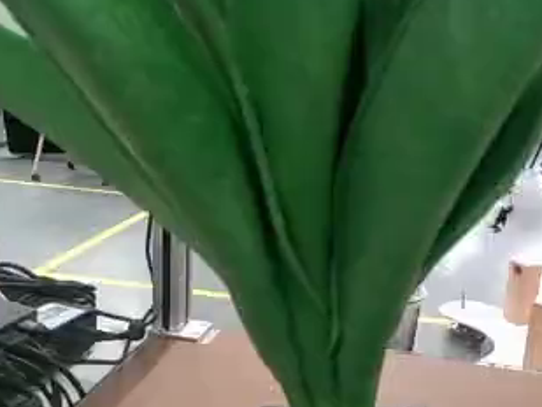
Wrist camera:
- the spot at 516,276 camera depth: 8.5 feet
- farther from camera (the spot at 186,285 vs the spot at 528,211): the spot at 528,211
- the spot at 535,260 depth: 8.5 feet
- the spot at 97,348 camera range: 2.7 feet
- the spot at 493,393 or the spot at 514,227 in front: the spot at 493,393
